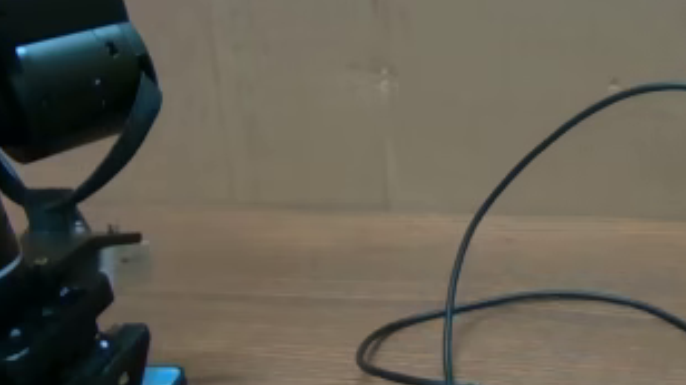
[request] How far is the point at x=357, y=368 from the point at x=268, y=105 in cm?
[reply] 30.0
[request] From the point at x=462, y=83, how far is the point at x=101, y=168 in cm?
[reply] 33.0
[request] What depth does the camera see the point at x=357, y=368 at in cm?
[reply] 43.7
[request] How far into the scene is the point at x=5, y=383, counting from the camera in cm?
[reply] 30.8
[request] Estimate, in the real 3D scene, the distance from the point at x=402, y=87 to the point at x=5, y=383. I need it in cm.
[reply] 39.6
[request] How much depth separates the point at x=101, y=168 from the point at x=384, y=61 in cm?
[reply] 26.2
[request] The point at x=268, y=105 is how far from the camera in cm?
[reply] 66.5
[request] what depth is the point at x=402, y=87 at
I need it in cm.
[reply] 61.9
